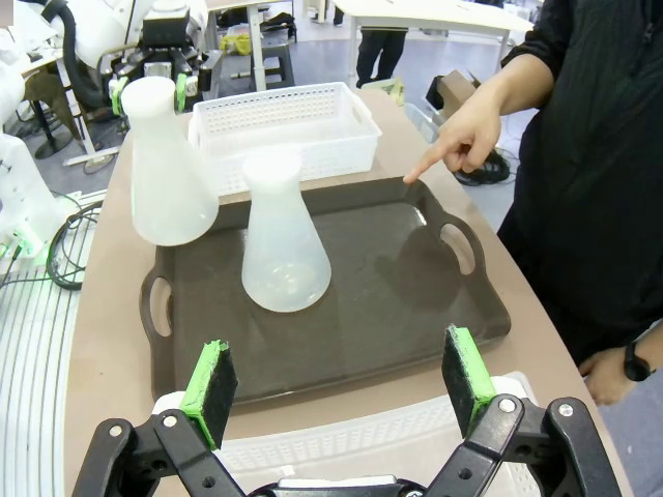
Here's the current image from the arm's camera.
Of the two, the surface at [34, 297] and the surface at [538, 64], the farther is the surface at [34, 297].
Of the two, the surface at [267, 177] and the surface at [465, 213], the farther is the surface at [465, 213].
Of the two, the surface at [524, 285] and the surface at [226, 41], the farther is the surface at [226, 41].
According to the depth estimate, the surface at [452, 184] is 578 mm from the camera.
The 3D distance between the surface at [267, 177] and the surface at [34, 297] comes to 650 mm.
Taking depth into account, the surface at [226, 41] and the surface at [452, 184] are 4073 mm apart.
